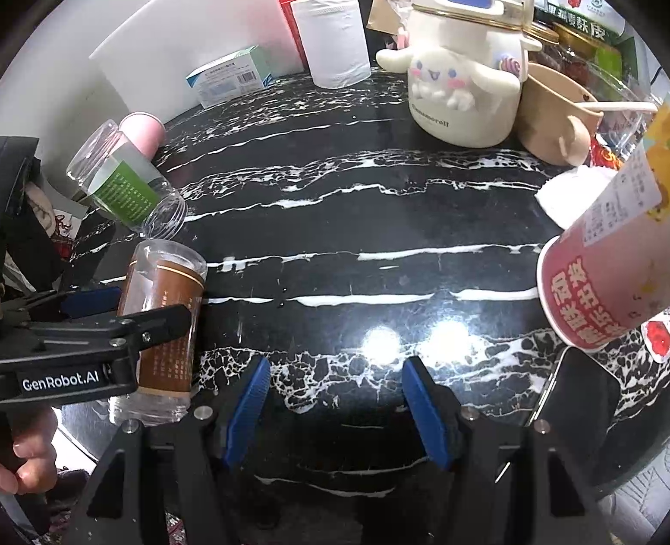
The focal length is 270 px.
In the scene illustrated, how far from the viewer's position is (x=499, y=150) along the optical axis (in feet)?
0.64

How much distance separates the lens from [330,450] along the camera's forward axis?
12.9 cm

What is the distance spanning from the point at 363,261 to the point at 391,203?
5.2 centimetres

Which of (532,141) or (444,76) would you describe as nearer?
(444,76)

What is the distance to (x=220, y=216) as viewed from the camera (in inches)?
8.80

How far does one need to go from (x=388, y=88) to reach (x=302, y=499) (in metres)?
0.40

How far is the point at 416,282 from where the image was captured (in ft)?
0.53

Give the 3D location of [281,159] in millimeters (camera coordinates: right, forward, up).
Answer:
(-52, 238, 110)

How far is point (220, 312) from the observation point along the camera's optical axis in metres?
0.18

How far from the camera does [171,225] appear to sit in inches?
8.66

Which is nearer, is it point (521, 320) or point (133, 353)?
point (133, 353)

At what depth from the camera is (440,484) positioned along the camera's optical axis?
0.11m

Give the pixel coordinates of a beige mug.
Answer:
[556, 116]

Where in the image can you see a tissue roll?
(333, 39)

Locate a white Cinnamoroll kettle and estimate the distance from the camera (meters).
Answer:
(461,77), 0.121 meters

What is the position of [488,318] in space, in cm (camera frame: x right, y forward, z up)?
(9.5, 14.2, -2.7)

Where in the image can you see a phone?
[578, 393]

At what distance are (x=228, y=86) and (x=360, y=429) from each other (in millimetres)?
467

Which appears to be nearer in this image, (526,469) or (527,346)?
(526,469)

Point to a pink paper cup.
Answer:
(604, 285)

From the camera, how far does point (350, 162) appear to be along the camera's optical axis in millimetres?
216

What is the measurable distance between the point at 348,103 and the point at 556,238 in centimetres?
25.4
